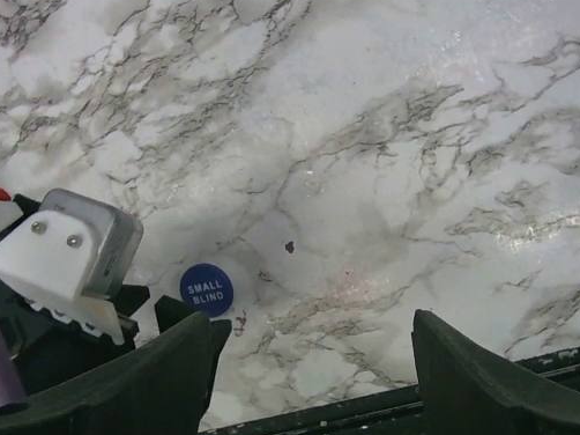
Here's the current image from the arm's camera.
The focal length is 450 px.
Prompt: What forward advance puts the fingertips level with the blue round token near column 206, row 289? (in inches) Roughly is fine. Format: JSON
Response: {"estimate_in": 6}

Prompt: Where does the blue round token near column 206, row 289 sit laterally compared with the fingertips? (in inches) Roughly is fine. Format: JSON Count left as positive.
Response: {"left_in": 4}

